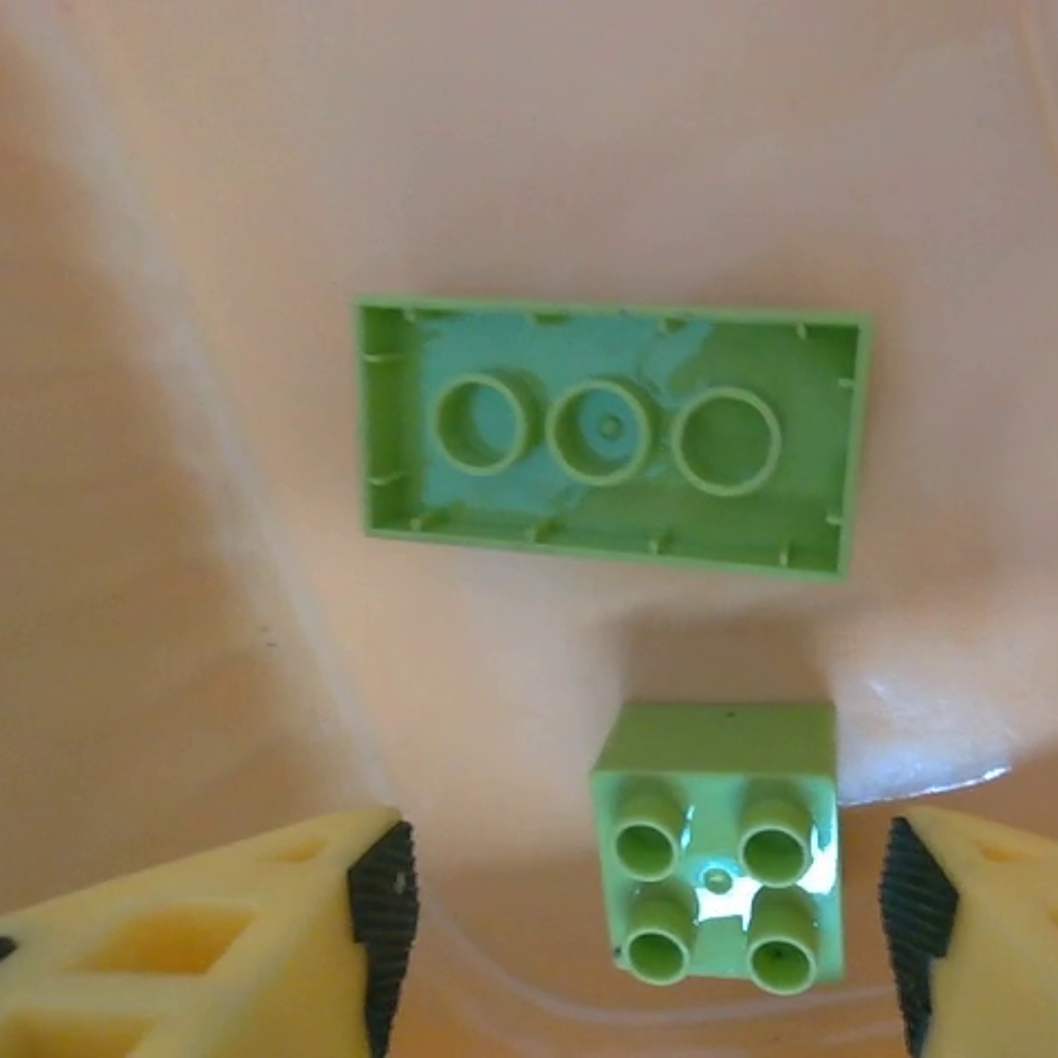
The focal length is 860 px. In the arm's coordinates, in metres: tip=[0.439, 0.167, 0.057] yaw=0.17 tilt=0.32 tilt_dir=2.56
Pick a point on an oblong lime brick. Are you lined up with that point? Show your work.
Oblong lime brick: pixel (611, 435)
Going straight down, the gripper lands at: (679, 771)
Offset right in the image ≈ -0.010 m
Offset up in the image ≈ 0.041 m
Image right, in the arm's axes = (cos(yaw), sin(yaw)) = (cos(0.17), sin(0.17)) = (0.986, 0.169)
Image up, in the arm's axes = (-sin(yaw), cos(yaw)) = (-0.169, 0.986)
Move = offset right × image right + offset up × image up = -0.010 × (0.986, 0.169) + 0.041 × (-0.169, 0.986) = (-0.017, 0.039) m
New position = tip + move = (0.439, 0.167) + (-0.017, 0.039) = (0.422, 0.206) m
Length of the move = √((-0.017)² + 0.039²) = 0.043 m
Lined up (within 0.02 m)? 0.043 ≥ 0.02, so no
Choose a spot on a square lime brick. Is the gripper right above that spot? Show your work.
Square lime brick: pixel (721, 867)
Going straight down, the gripper lands at: (679, 771)
Offset right in the image ≈ 0.006 m
Offset up in the image ≈ -0.013 m
Image right, in the arm's axes = (cos(yaw), sin(yaw)) = (cos(0.17), sin(0.17)) = (0.986, 0.169)
Image up, in the arm's axes = (-sin(yaw), cos(yaw)) = (-0.169, 0.986)
Move = offset right × image right + offset up × image up = 0.006 × (0.986, 0.169) + (-0.013) × (-0.169, 0.986) = (0.008, -0.012) m
New position = tip + move = (0.439, 0.167) + (0.008, -0.012) = (0.447, 0.155) m
Length of the move = √(0.008² + (-0.012)²) = 0.014 m
Lined up (within 0.02 m)? 0.014 < 0.02, so yes
